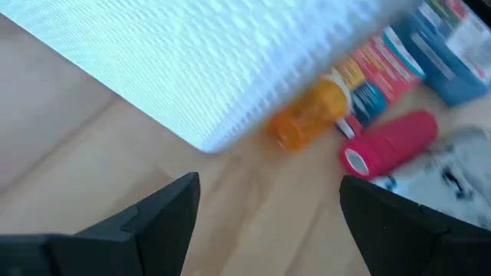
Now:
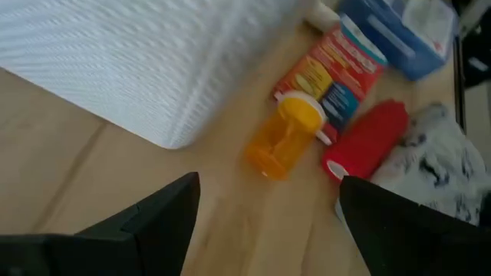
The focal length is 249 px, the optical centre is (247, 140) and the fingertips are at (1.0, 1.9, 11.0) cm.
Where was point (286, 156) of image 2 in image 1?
[306, 128]
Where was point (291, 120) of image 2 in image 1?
[317, 100]
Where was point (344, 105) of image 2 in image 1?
[373, 103]
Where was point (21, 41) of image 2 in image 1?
out of view
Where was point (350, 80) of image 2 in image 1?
[383, 82]
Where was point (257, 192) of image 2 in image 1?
[271, 160]
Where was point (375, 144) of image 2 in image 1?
[399, 144]
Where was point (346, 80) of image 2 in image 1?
[379, 81]
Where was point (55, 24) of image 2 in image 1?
out of view
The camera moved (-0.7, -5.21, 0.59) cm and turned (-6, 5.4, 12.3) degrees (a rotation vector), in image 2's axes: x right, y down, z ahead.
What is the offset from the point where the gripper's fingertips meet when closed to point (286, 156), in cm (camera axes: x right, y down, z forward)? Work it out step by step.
Same point in image 1: (306, 128)
Lens distortion: small
Corrected for the turn = (306, 128) rotated by (6, -5.4, -12.3) degrees = (276, 92)
Disparity in y = 92 - 156 = -64 px
Pixels from centre = 92 - 140 = -48 px
Depth = (focal length · move down - pixels from centre · move ahead) / disparity = (249 · (-5.21) - (-48) · 0.59) / (-64) = (-1297.29 - (-28.32)) / (-64) = -1268.97 / (-64) = 19.8 cm
Right of the camera = (x - centre x) · depth / focal length = (286 - 247) · 19.8 / 249 = 3.1 cm
Down from the camera = (y - centre y) · depth / focal length = (156 - 140) · 19.8 / 249 = 1.3 cm
From the fingertips = (right, down, depth) - fingertips = (3.1, 1.3, 19.8) - (1.0, 1.9, 11.0) = (2.1, -0.6, 8.8) cm
Between the fingers? no
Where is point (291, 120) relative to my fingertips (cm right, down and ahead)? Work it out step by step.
Same point in image 1: (317, 100)
Lens distortion: small
Corrected for the turn = (317, 100) rotated by (6, -5.4, -12.3) degrees = (281, 62)
Disparity in y = 62 - 120 = -58 px
Pixels from centre = 62 - 140 = -78 px
Depth = (focal length · move down - pixels from centre · move ahead) / disparity = (249 · (-5.21) - (-78) · 0.59) / (-58) = (-1297.29 - (-46.02)) / (-58) = -1251.27 / (-58) = 21.6 cm
Right of the camera = (x - centre x) · depth / focal length = (291 - 247) · 21.6 / 249 = 3.8 cm
Down from the camera = (y - centre y) · depth / focal length = (120 - 140) · 21.6 / 249 = -1.7 cm
From the fingertips = (right, down, depth) - fingertips = (3.8, -1.7, 21.6) - (1.0, 1.9, 11.0) = (2.8, -3.6, 10.6) cm
Between the fingers? no
